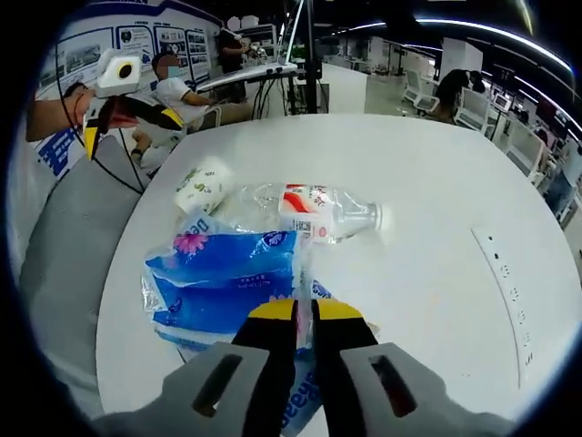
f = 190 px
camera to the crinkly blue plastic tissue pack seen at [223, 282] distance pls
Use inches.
I'd say 4.7in.
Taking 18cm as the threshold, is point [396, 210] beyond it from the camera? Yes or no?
yes
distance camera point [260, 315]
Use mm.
Roughly 89mm from the viewpoint.
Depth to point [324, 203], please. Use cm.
Looks like 17.8cm.
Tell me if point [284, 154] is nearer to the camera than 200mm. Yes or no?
no
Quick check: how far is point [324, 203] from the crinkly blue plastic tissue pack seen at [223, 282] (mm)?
~111mm
